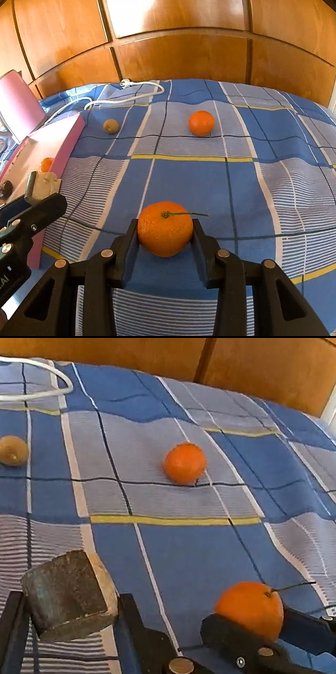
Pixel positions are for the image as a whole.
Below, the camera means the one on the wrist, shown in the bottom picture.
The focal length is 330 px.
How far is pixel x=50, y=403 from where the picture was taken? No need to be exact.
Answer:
about 33 cm
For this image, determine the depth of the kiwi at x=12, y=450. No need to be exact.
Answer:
about 24 cm
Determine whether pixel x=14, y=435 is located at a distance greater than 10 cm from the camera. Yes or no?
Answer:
yes
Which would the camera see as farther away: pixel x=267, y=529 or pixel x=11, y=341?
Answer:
pixel x=11, y=341
